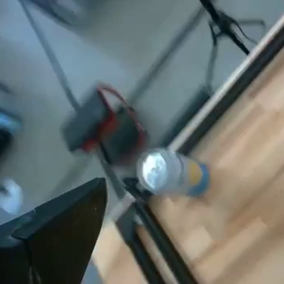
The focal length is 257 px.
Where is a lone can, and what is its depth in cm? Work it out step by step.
Position in the image: (172, 173)
Edge pixels: (171, 195), (174, 151)
Apparent size = sqrt((174 - 171)**2 + (195 - 151)**2) = 44 px
Physical size ~ 6.4 cm
Distance from the camera = focal length * physical size / apparent size = 257 * 6.4 / 44 = 37.4 cm
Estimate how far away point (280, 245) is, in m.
0.361
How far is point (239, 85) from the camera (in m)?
0.436
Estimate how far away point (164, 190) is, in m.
0.362
